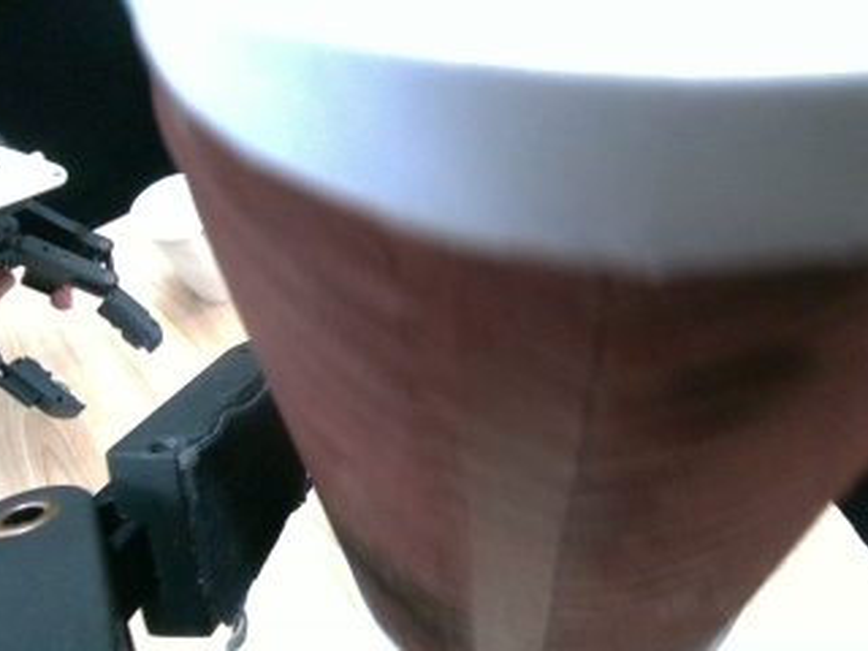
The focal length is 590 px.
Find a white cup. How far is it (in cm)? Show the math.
Pixel: (164, 212)
Edges: (153, 184), (194, 291)
Size in pixels = √((194 - 153)² + (291 - 184)²) = 115 px
True size ≈ 8.9 cm
Depth = focal length · true size / size in pixels = 590 · 8.9 / 115 = 45.7 cm
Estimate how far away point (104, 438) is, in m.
0.434
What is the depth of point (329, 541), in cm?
38.5
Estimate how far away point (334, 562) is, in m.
0.377
